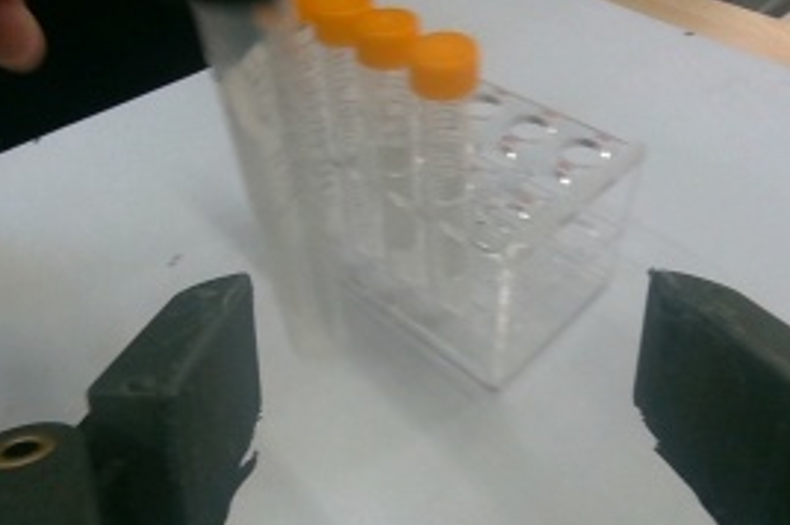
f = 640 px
> Quick check: how far is the orange-capped tube at column 387, row 25 from the orange cap at column 443, row 51?
approx. 2.5cm
> open gripper how much for the orange-capped tube at column 387, row 25?
approx. 1.9cm
> What width must the gripper clear to close on the orange cap at column 443, row 51?
approx. 1.8cm
